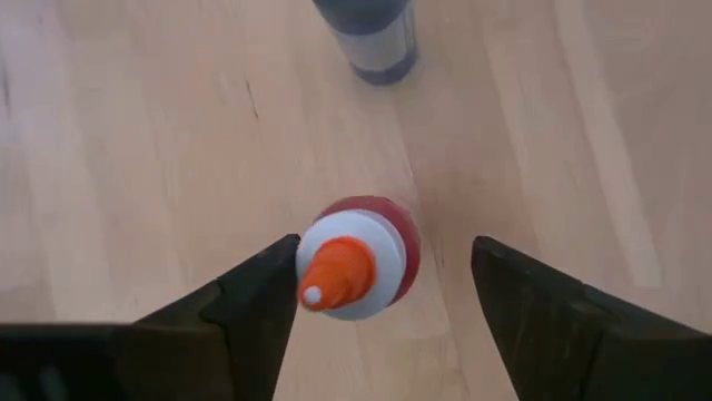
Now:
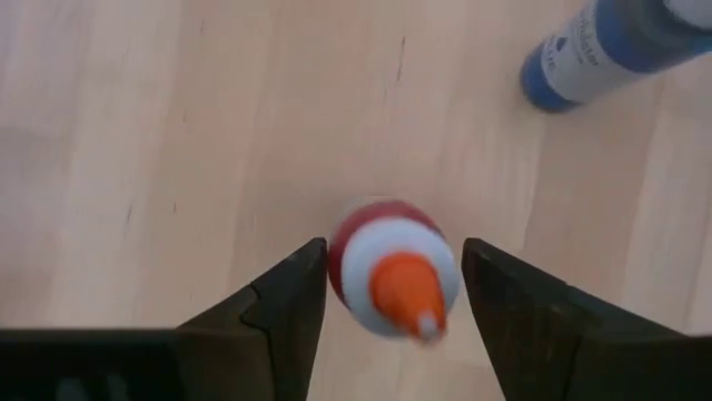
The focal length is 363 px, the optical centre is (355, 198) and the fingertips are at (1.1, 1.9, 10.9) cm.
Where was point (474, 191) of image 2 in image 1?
[357, 179]
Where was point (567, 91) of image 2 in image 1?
[370, 64]
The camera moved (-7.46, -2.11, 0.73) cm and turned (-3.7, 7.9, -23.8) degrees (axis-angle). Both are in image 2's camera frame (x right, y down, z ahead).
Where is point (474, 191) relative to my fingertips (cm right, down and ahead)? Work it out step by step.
In image 1: (357, 179)
Lens distortion: small
With the camera's turn undone = (357, 179) rotated by (3.7, -7.9, 23.8) degrees = (320, 148)
Shift in x = 320 - 474 = -154 px
Pixels from centre = 320 - 355 = -35 px
Depth = (focal length * move right - pixels from centre * move ahead) / shift = (363 * (-7.46) - (-35) * 0.73) / (-154) = (-2707.98 - (-25.55)) / (-154) = -2682.43 / (-154) = 17.4 cm
Right of the camera = (x - centre x) * depth / focal length = (474 - 355) * 17.4 / 363 = 5.7 cm
Down from the camera = (y - centre y) * depth / focal length = (191 - 198) * 17.4 / 363 = -0.3 cm
Offset = (right, down, depth) - fingertips = (5.7, -0.3, 17.4) - (1.1, 1.9, 10.9) = (4.6, -2.2, 6.5) cm
If I closed now, would that point be between the fingertips? no
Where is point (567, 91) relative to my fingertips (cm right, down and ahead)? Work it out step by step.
In image 1: (370, 64)
Lens distortion: small
With the camera's turn undone = (370, 64) rotated by (3.7, -7.9, 23.8) degrees = (380, 46)
Shift in x = 380 - 567 = -187 px
Pixels from centre = 380 - 355 = 25 px
Depth = (focal length * move right - pixels from centre * move ahead) / shift = (363 * (-7.46) - 25 * 0.73) / (-187) = (-2707.98 - 18.25) / (-187) = -2726.23 / (-187) = 14.6 cm
Right of the camera ≈ 8.7 cm
Down from the camera ≈ -4.3 cm
Offset = (right, down, depth) - fingertips = (8.7, -4.3, 14.6) - (1.1, 1.9, 10.9) = (7.6, -6.2, 3.7) cm
If I closed now, would that point be between the fingertips? no
